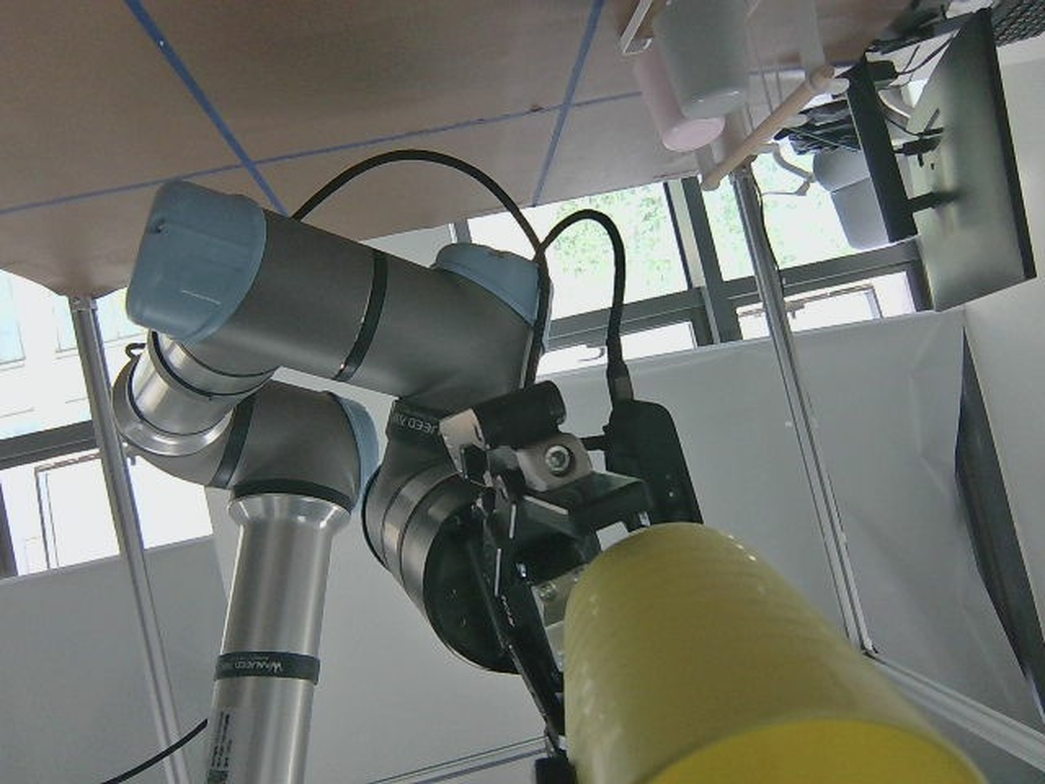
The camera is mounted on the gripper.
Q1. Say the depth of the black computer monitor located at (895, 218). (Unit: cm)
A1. It's about 112.5cm away.

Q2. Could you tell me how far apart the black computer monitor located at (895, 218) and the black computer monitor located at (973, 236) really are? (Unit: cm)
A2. roughly 14.3cm

